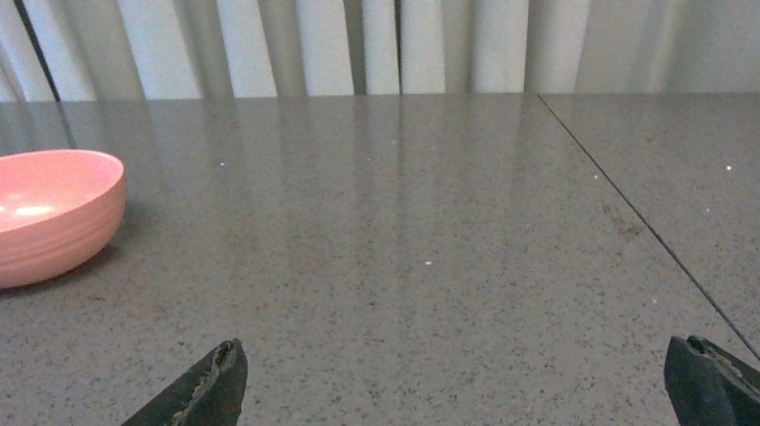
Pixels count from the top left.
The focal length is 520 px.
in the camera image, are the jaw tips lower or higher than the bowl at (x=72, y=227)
lower
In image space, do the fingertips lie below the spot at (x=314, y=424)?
no
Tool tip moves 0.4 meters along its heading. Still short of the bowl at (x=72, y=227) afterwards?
no
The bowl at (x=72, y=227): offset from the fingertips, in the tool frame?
left by 0.198 meters; down by 0.077 meters; forward by 0.185 meters
